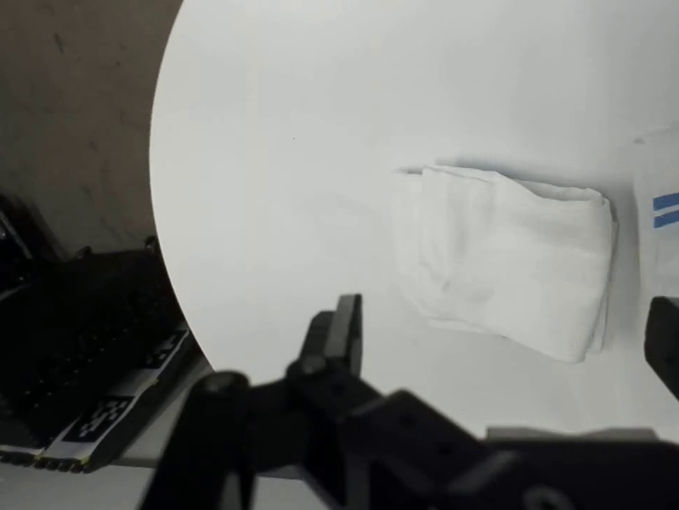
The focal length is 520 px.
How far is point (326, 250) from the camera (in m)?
0.556
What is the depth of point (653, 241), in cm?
38.6
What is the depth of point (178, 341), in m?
1.810
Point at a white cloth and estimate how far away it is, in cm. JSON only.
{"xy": [503, 239], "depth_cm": 42.1}
